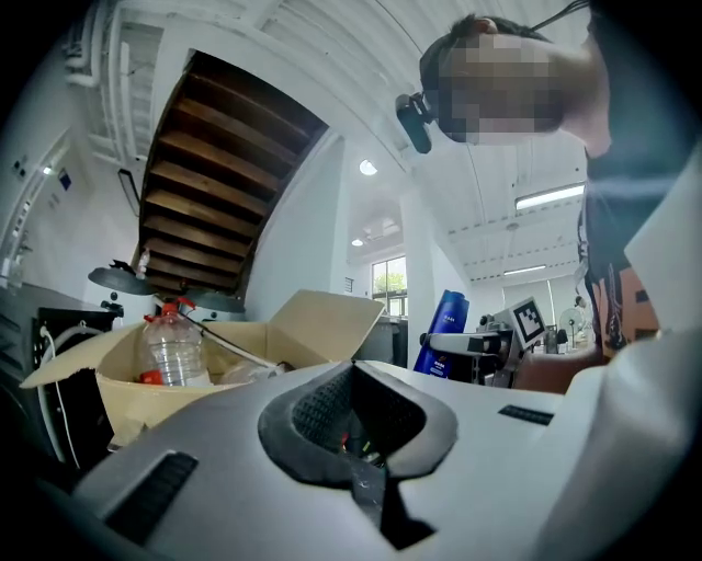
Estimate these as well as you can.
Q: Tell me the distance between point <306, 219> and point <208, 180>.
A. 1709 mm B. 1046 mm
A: B.
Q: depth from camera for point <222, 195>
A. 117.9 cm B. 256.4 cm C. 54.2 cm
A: A.
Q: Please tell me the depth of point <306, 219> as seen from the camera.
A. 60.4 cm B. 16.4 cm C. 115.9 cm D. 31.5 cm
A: C.
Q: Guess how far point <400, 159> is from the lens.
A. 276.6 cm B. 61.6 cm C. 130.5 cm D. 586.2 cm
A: C.
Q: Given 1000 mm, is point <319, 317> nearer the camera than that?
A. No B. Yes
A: B.
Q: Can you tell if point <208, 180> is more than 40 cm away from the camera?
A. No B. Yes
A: B.
